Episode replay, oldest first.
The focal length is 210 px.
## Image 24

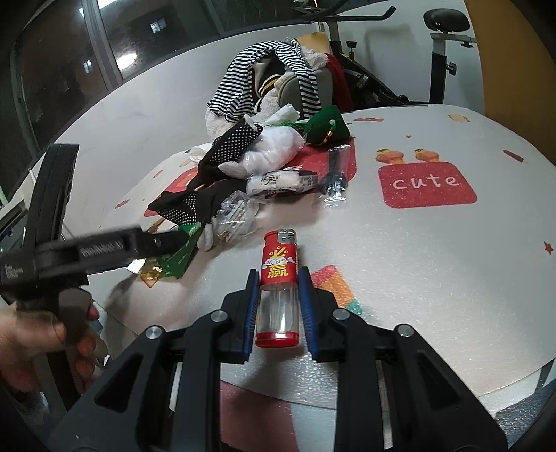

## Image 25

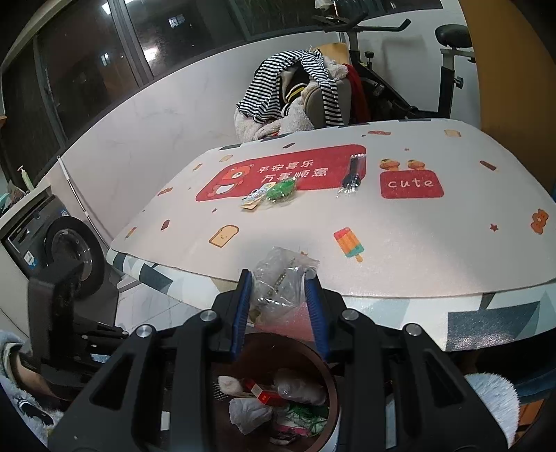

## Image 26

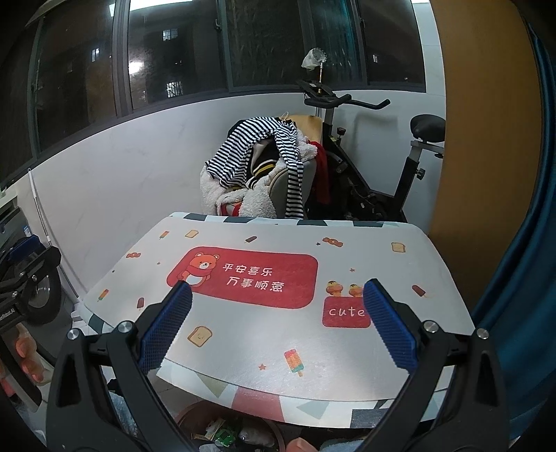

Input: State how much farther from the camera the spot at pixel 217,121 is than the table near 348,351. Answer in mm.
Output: 879
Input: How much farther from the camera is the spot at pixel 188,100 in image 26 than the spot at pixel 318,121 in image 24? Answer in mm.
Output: 819
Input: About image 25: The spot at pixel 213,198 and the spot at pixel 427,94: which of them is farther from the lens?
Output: spot at pixel 427,94
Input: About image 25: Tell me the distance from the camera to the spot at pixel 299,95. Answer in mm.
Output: 761
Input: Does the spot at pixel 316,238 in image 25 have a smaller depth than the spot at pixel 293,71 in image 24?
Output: yep
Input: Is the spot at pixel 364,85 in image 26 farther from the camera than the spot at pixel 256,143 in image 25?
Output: yep
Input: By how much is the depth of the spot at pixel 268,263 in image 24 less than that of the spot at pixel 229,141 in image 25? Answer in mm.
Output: 1101
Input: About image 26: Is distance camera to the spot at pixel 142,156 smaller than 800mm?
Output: nope
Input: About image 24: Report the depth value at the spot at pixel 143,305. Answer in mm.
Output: 168
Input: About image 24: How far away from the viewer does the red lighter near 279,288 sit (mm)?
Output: 120
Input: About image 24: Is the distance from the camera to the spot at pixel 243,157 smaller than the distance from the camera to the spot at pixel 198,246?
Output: nope
